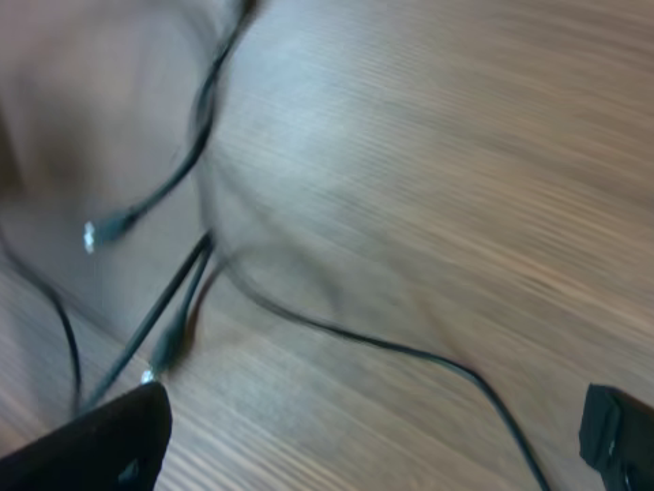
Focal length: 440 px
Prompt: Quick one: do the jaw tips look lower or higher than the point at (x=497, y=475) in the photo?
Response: Higher.

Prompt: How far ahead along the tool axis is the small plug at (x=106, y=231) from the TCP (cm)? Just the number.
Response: 17.7

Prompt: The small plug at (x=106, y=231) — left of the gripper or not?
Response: Yes.

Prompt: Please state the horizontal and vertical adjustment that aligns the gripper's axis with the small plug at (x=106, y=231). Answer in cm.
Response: 17.1 to the left, 3.4 down

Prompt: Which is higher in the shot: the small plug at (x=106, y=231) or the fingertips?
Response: The small plug at (x=106, y=231).

